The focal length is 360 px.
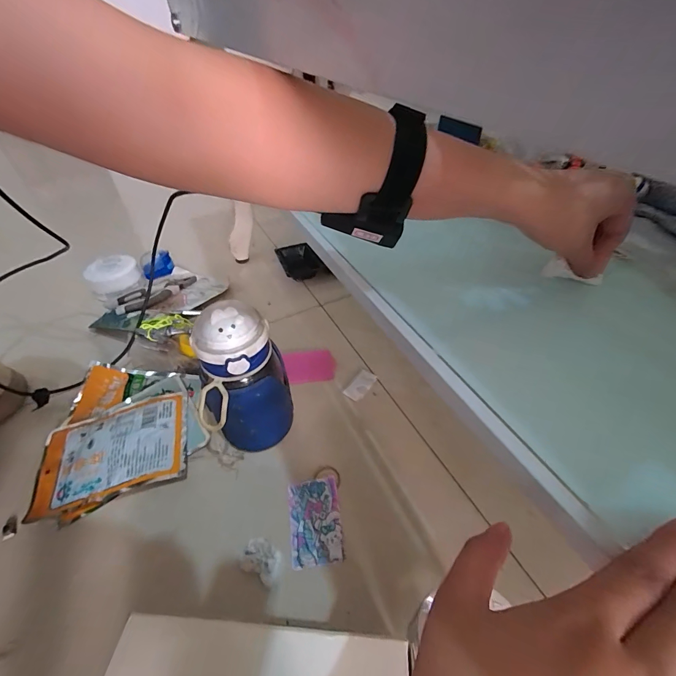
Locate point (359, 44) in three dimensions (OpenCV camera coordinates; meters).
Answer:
(0.009, -0.123, 0.150)

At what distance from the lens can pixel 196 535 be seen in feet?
1.24

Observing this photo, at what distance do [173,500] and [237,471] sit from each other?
0.241 feet

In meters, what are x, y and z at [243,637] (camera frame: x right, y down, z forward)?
(-0.062, 0.198, 0.235)

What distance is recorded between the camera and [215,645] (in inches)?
9.10

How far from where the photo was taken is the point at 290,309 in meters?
0.64

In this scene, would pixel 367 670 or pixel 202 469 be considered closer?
pixel 367 670

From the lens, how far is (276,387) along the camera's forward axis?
1.273 ft

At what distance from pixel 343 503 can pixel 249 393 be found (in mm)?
160

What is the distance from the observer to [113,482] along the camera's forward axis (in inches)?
15.45

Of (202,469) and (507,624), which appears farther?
(202,469)

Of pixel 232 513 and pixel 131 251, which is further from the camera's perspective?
pixel 131 251

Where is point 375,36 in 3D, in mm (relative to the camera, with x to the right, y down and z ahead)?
(15, -119, 141)

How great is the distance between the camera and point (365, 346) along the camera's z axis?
1.842 feet

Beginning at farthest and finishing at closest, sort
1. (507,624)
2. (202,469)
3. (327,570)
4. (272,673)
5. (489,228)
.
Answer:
(202,469) > (489,228) > (327,570) > (272,673) > (507,624)

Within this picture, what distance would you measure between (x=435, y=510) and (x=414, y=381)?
0.18 m

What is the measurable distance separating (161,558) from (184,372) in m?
0.23

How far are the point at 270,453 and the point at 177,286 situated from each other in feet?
1.29

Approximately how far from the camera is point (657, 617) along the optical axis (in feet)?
0.46

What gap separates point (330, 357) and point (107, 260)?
0.47 metres

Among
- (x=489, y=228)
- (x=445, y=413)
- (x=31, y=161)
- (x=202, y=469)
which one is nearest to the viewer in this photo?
(x=489, y=228)

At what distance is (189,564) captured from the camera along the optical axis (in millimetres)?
356

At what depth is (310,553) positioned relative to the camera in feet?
1.16
